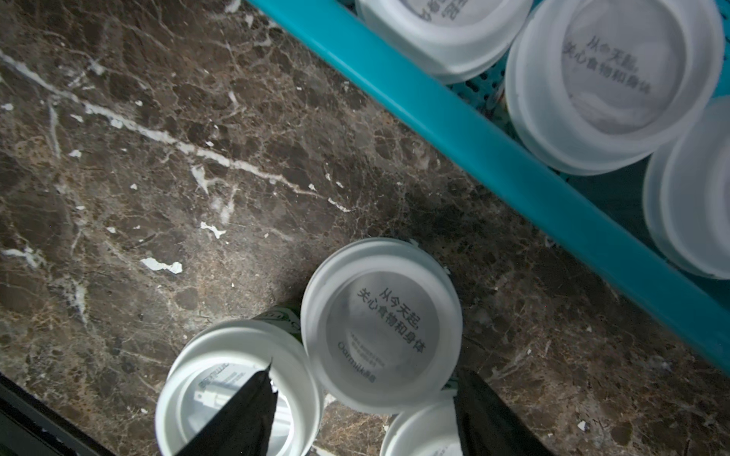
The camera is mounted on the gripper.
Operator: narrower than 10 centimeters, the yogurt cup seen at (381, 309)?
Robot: yes
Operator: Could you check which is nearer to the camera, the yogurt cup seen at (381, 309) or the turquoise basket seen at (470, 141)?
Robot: turquoise basket
